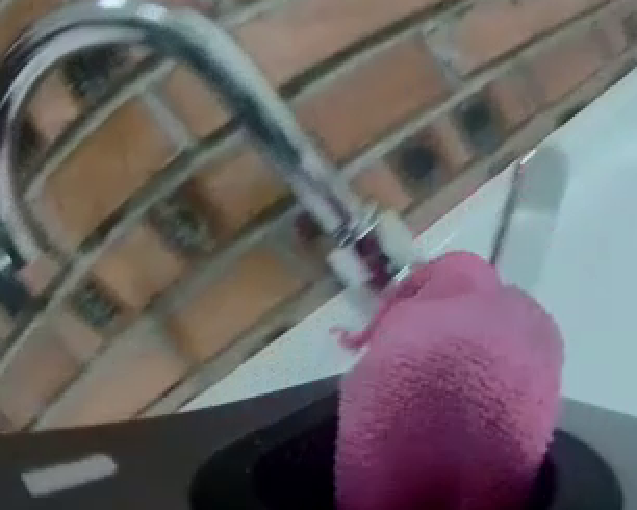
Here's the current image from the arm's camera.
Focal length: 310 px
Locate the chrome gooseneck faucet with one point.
[148, 19]
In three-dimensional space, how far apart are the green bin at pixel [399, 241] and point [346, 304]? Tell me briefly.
I'd need a view that shows the green bin, and this one doesn't.
